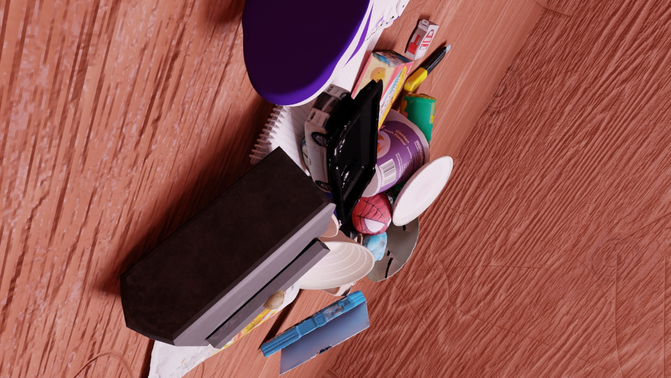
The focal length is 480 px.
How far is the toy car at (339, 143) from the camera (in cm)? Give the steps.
Endpoints: (348, 93), (337, 219)
Actual size ≈ 14.0 cm
Apparent size = √((348 − 337)² + (219 − 93)²) = 126 px
Depth = focal length × actual size / apparent size = 480 × 14.0 / 126 = 53.3 cm
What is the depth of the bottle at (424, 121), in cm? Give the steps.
Endpoints: (408, 93), (399, 191)
Actual size ≈ 18.8 cm
Apparent size = √((408 − 399)² + (191 − 93)²) = 98 px
Depth = focal length × actual size / apparent size = 480 × 18.8 / 98 = 92.1 cm
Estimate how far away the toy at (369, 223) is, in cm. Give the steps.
Endpoints: (375, 194), (375, 261)
Actual size ≈ 11.8 cm
Apparent size = 261 − 194 = 67 px
Depth = focal length × actual size / apparent size = 480 × 11.8 / 67 = 84.5 cm
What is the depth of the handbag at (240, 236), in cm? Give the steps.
Endpoints: (141, 334), (317, 188)
Actual size ≈ 24.1 cm
Apparent size = √((317 − 141)² + (334 − 188)²) = 229 px
Depth = focal length × actual size / apparent size = 480 × 24.1 / 229 = 50.5 cm
